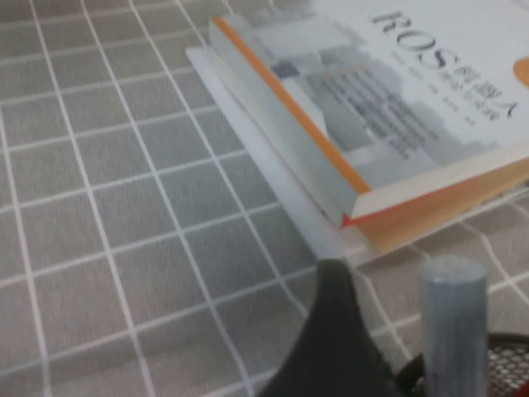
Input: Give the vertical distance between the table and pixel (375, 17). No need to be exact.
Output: 42 mm
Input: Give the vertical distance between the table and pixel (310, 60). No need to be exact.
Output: 41 mm
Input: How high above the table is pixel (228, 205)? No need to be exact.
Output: 0 mm
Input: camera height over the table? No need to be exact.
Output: 224 mm
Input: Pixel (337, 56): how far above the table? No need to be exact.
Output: 42 mm
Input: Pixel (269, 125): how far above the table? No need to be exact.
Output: 17 mm
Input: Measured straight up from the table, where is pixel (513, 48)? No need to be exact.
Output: 42 mm
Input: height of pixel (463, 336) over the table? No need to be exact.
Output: 119 mm
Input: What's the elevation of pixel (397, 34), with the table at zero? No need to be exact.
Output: 42 mm
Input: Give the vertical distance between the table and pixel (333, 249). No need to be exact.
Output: 0 mm
